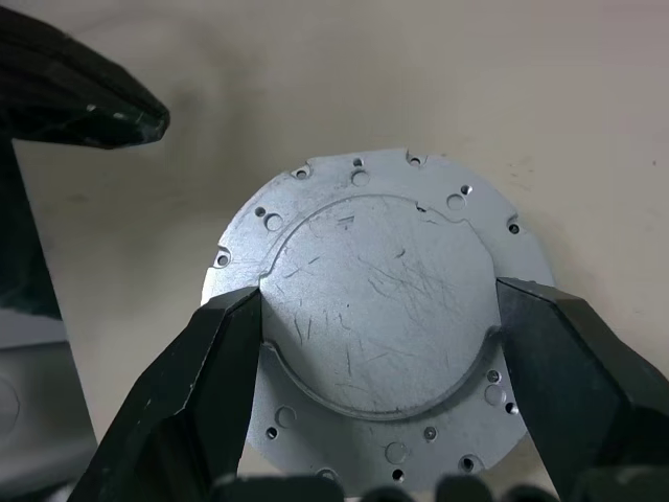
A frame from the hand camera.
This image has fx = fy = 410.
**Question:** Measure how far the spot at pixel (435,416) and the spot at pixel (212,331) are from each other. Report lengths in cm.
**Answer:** 5.3cm.

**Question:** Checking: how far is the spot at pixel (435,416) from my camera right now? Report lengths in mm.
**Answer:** 92mm.

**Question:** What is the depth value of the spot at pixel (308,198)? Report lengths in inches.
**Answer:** 4.2in.

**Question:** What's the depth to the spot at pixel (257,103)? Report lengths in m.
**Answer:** 0.180m.

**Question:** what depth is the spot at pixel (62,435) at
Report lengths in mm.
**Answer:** 311mm.

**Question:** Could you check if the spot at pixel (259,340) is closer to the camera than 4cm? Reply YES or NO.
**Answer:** NO.

